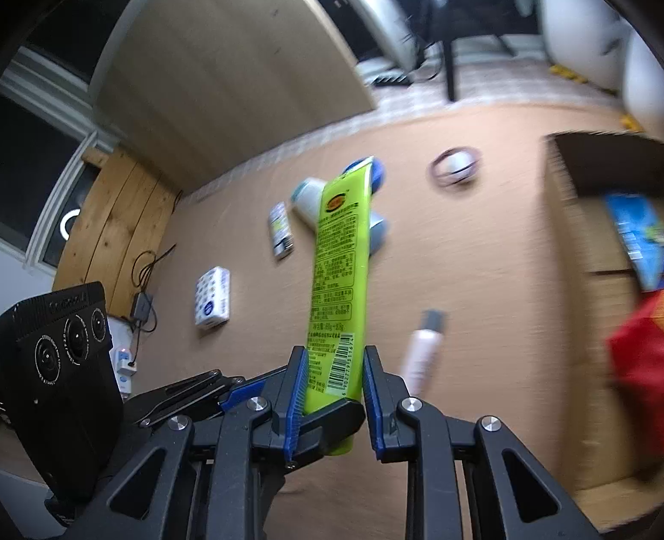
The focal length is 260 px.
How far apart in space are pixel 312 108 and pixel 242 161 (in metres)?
0.206

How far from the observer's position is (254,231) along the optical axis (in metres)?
0.366

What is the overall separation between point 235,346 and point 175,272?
0.295 metres

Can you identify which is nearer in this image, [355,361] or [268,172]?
[355,361]

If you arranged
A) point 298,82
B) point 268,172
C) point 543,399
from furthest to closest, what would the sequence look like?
1. point 268,172
2. point 298,82
3. point 543,399

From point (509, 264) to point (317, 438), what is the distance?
18.2 cm

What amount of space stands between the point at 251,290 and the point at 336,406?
25.3cm

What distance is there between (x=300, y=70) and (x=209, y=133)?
23.9cm

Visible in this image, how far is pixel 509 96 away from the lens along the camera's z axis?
0.221m

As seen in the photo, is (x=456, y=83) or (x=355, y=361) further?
(x=456, y=83)

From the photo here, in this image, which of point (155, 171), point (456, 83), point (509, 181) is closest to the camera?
point (509, 181)

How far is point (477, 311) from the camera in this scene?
174mm

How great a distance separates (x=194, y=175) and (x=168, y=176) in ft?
0.333

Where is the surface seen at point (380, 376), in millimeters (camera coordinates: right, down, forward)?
(18, 38, 90)

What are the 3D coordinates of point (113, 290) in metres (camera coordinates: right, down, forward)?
(-0.565, 0.041, 0.505)

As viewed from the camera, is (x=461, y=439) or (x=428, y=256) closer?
(x=461, y=439)

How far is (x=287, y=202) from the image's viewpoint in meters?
0.348

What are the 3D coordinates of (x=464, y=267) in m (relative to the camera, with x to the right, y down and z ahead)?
(0.105, -0.003, 0.192)

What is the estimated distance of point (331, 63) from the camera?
283mm

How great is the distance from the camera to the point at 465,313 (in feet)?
0.587

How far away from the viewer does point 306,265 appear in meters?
0.284

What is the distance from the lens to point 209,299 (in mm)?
319

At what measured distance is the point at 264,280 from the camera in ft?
1.029
